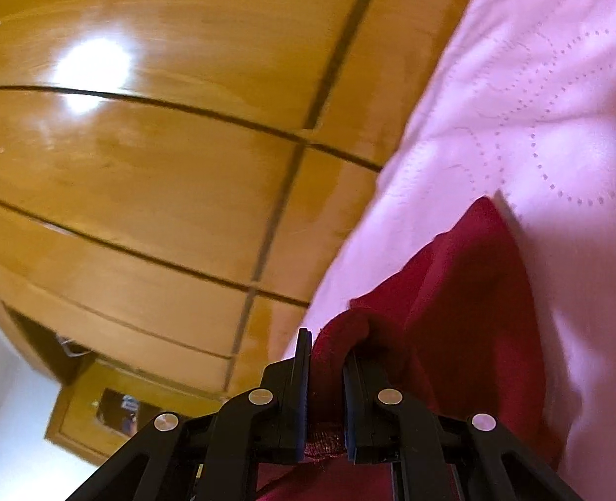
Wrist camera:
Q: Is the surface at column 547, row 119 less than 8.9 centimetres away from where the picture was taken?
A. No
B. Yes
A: A.
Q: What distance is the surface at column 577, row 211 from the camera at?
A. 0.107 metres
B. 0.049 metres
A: A.
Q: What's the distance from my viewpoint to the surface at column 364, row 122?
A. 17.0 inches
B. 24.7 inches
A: A.
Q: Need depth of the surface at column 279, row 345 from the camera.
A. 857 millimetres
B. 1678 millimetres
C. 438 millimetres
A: A.
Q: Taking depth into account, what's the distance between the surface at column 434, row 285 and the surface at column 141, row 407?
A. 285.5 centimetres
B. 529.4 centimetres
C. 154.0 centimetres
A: A.
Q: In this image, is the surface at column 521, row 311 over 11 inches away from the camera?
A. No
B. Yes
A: A.
